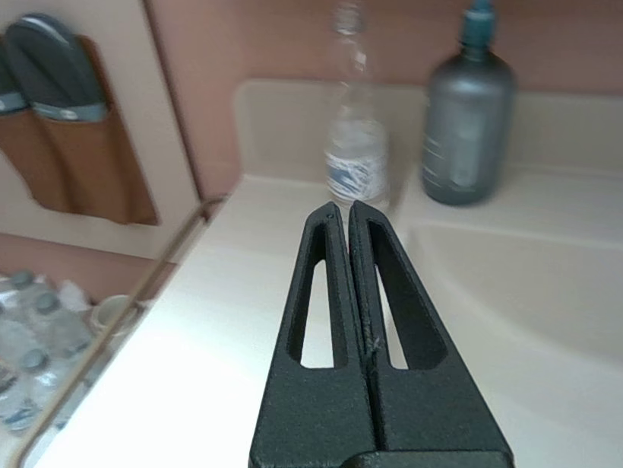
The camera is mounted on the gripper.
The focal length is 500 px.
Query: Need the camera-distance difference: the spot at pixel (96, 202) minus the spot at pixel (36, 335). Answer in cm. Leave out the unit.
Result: -15.2
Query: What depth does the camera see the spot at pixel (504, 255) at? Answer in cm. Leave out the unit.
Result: 45.8
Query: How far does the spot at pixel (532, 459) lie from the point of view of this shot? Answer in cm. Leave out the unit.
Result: 40.6
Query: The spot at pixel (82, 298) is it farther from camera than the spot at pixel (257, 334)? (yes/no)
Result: yes
